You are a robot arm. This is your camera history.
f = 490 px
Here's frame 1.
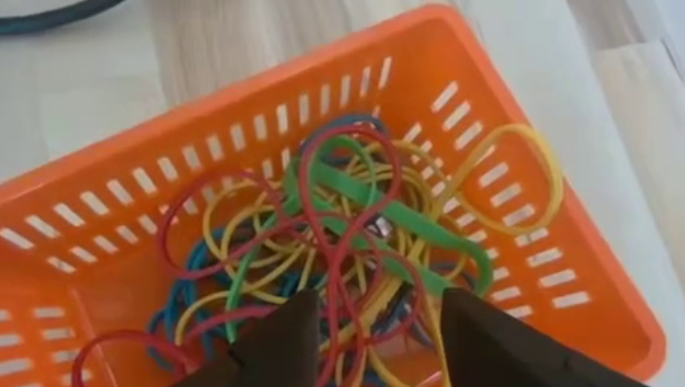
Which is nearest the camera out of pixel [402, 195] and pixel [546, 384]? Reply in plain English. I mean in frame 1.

It looks like pixel [546, 384] is nearer.

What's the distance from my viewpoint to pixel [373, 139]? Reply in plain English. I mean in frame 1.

Roughly 0.166 meters from the viewpoint.

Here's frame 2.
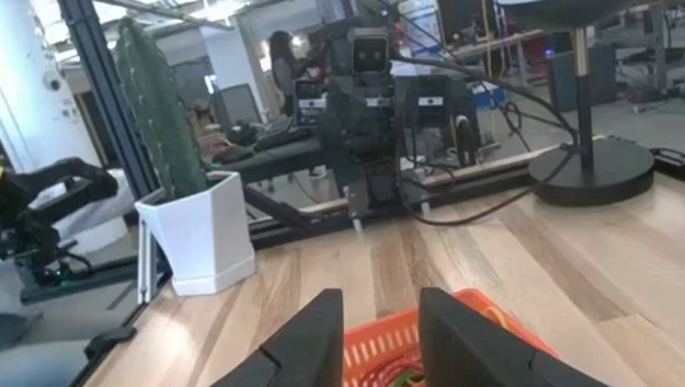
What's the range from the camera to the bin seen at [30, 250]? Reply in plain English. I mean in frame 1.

I'd say 0.130 meters.

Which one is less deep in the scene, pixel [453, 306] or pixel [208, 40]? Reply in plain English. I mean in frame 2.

It looks like pixel [453, 306] is nearer.

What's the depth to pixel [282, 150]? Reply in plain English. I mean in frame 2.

Maybe 1.284 meters.

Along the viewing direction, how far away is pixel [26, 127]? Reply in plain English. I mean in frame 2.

3.673 meters from the camera.

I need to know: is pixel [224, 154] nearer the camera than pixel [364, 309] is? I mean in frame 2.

Nope

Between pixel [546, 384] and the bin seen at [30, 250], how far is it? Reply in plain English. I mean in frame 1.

I get 0.130 meters.

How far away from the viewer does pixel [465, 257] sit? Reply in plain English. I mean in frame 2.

0.569 meters from the camera.

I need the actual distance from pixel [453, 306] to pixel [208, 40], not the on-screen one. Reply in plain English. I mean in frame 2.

That's roughly 4.638 meters.

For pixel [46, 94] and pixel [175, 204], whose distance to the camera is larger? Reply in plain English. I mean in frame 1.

It's pixel [46, 94].

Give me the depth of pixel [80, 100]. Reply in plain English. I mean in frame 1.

I'd say 0.179 meters.

